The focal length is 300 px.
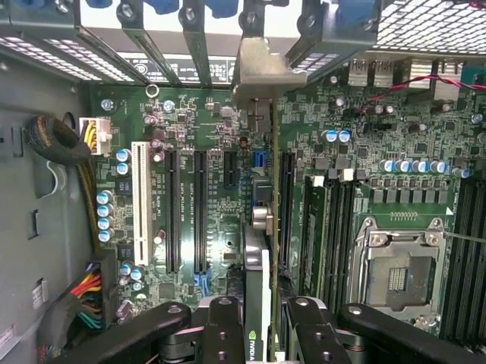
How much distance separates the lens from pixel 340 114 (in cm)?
21.6

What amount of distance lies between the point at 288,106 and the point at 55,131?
0.477 ft

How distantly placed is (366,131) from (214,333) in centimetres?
18.4

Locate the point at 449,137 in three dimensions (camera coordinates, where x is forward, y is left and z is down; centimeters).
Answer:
(22.5, -15.8, -3.6)

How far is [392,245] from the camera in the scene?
230 millimetres

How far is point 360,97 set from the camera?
214 mm

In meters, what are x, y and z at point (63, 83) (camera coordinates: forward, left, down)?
(0.179, 0.108, -0.062)

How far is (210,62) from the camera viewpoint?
0.146 metres

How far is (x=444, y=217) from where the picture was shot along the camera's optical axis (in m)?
0.234

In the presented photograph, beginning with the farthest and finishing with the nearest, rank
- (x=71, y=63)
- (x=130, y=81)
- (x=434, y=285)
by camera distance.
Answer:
(x=434, y=285)
(x=130, y=81)
(x=71, y=63)

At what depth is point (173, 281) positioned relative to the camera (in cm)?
22.6

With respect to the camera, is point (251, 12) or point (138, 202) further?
point (138, 202)

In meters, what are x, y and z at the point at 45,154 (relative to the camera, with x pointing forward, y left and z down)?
(0.146, 0.097, -0.015)

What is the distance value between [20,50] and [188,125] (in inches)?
4.05

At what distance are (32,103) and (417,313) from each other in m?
0.304

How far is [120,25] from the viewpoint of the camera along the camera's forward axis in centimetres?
10.2

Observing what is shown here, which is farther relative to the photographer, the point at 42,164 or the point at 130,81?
the point at 130,81

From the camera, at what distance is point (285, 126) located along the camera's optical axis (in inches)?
8.45

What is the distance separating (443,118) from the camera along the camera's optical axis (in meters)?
0.222

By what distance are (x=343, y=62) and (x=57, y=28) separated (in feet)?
0.370

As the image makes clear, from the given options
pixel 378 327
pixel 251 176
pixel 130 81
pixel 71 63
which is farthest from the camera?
pixel 251 176

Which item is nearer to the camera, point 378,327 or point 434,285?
point 378,327
